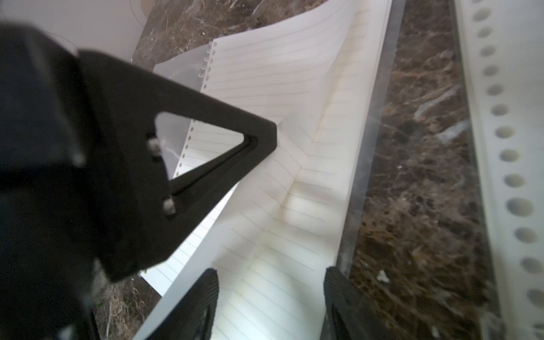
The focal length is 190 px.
how much the gripper must go left-right, up-down and front-back for touching the notebook seen at (293, 70) (millimeters)? No need to be exact. Reply in plain English.
Should be 18 mm right, 86 mm up and 111 mm forward.

